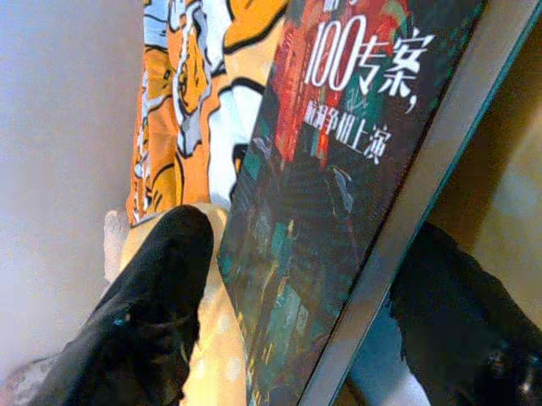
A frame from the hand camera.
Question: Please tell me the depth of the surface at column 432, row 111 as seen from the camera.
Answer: That's 61 mm.

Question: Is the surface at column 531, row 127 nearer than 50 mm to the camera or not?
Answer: No

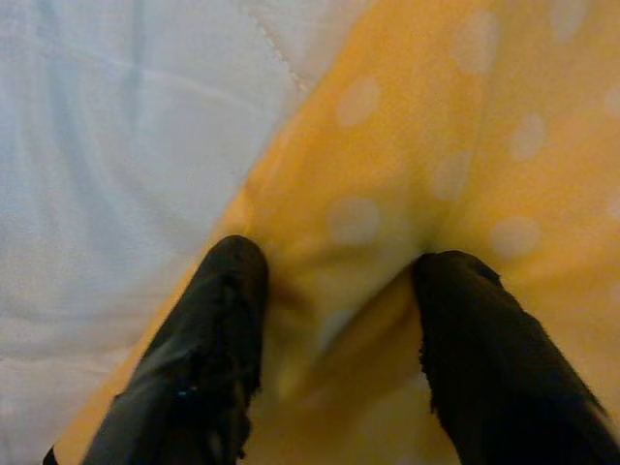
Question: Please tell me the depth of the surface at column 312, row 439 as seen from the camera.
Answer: That's 95 mm.

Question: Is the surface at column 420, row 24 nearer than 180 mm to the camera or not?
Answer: Yes

